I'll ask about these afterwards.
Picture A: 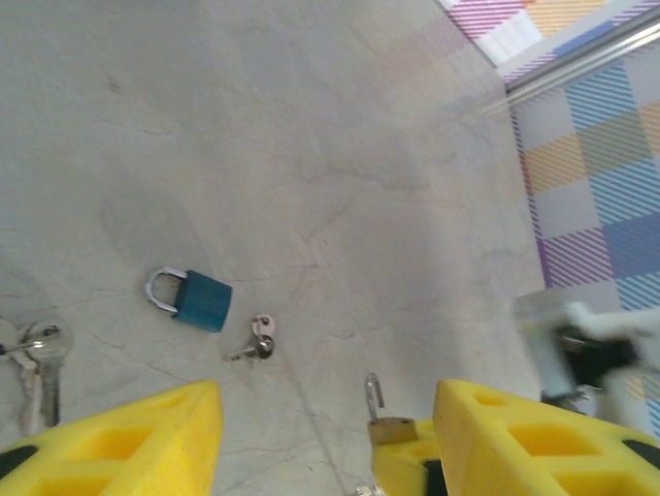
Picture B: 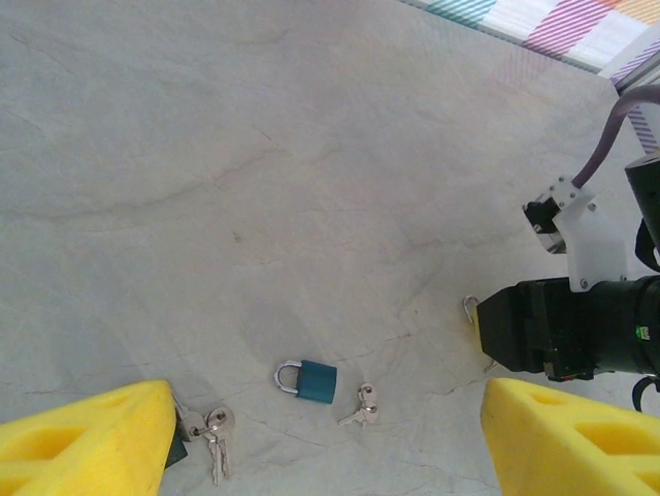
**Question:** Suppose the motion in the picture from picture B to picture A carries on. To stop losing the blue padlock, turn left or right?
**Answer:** left

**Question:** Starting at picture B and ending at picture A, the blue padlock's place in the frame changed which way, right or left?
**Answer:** left

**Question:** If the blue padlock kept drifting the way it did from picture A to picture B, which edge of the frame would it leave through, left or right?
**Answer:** right

